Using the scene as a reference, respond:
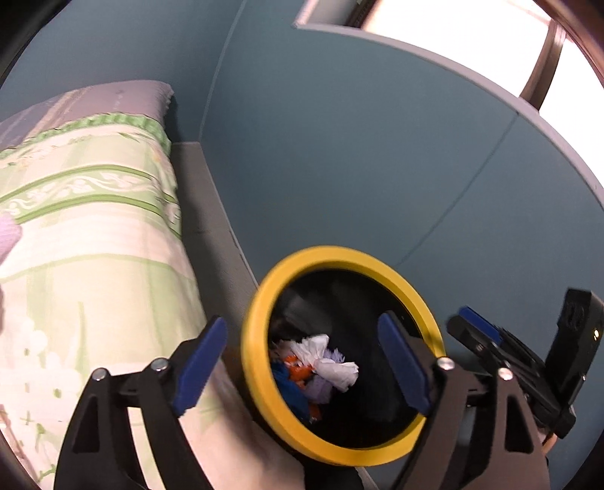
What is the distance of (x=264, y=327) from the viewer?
202 millimetres

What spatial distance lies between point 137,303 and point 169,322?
0.130 ft

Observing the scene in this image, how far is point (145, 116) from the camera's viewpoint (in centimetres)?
48.5

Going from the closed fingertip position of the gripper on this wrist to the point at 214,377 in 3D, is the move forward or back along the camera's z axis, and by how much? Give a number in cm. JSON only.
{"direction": "forward", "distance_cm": 7.4}

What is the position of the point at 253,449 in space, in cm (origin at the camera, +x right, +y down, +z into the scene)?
(-4.9, 19.6, 17.0)

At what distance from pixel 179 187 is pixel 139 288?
1033 millimetres

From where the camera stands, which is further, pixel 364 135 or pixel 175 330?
pixel 364 135

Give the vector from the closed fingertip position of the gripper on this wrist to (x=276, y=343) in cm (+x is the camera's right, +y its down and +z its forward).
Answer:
(-4.6, 12.6, 27.4)

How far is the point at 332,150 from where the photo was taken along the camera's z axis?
45.7 cm

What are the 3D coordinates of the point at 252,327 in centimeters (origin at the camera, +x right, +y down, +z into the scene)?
(-4.3, 6.3, 19.5)

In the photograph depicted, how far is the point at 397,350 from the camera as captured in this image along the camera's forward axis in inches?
3.51

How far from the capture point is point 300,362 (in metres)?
0.374

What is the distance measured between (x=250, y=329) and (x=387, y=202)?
0.310m

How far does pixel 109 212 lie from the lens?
22.0 centimetres

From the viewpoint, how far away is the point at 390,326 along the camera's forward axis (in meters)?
0.100

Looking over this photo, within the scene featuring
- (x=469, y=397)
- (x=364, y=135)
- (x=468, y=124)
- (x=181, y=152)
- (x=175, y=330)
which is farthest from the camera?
(x=181, y=152)

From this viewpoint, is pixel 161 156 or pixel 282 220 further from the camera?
pixel 282 220

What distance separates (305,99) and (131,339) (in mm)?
598

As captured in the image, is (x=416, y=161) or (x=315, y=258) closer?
(x=315, y=258)

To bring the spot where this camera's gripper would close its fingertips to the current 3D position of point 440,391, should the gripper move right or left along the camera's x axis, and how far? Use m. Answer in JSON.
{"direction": "right", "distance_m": 0.046}

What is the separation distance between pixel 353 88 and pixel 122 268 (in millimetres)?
495

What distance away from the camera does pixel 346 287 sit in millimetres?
337

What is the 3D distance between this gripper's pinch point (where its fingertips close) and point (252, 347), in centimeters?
8.0

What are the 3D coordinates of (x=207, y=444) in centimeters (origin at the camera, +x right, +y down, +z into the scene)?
(-8.3, 16.5, 14.0)

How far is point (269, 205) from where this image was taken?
0.703 m

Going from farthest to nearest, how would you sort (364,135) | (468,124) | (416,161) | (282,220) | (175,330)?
(282,220) → (364,135) → (416,161) → (468,124) → (175,330)

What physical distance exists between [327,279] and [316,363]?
15.0cm
